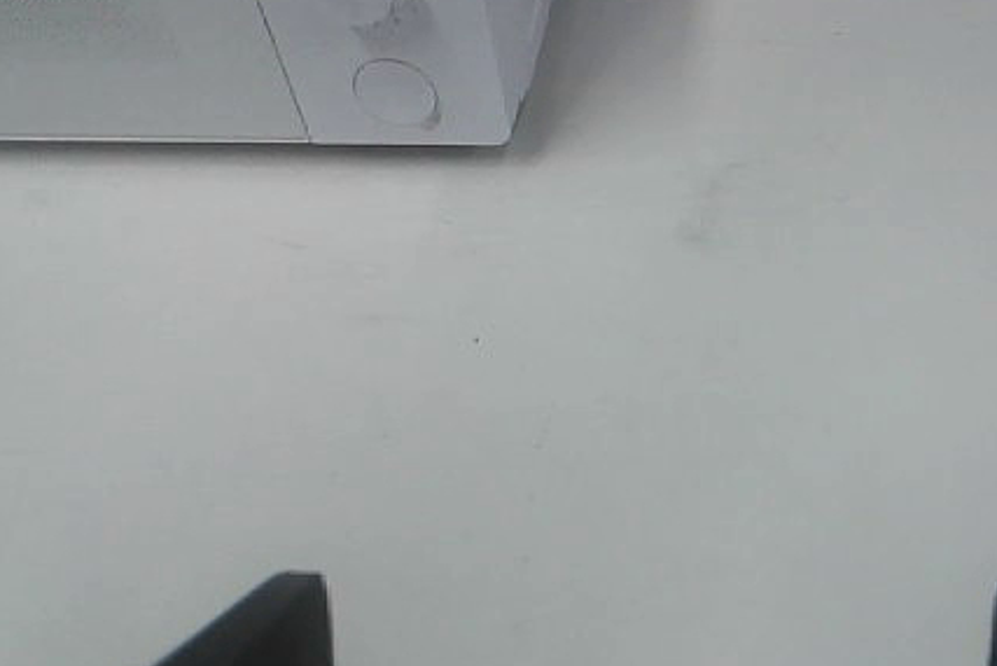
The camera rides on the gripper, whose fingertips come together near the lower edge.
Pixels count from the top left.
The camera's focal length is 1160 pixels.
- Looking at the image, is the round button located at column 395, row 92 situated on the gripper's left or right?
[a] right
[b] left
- [b] left
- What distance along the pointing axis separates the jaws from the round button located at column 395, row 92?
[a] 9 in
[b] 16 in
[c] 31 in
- [b] 16 in
